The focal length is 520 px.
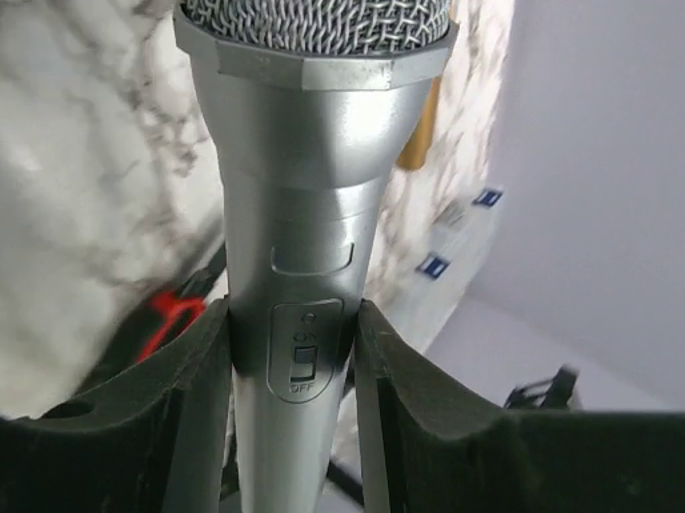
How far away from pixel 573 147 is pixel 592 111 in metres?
0.054

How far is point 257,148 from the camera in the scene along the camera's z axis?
0.300ft

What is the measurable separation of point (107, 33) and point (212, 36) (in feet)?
0.370

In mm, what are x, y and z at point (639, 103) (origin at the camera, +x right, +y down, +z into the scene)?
(272, -141, 485)

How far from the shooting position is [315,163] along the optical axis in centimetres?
9.2

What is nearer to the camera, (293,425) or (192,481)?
(192,481)

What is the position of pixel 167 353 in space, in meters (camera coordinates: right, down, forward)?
(-0.034, 0.019, 0.099)

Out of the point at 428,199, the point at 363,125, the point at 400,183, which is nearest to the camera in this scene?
the point at 363,125

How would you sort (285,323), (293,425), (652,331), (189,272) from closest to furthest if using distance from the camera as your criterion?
(285,323) < (293,425) < (189,272) < (652,331)

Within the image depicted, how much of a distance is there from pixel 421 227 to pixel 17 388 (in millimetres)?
405

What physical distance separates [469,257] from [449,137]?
0.585 ft

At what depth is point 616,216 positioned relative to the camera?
0.607m

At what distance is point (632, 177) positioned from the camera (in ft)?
1.812

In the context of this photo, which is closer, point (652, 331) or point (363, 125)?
point (363, 125)

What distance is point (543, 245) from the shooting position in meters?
0.730

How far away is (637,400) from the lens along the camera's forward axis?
0.840m

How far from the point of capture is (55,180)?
0.178m

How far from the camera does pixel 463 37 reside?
40.4 centimetres

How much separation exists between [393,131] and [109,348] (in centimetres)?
20.0

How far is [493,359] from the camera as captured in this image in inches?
35.56

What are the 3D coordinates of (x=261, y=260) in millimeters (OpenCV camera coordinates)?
(-17, 1, 111)

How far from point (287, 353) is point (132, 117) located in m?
0.119
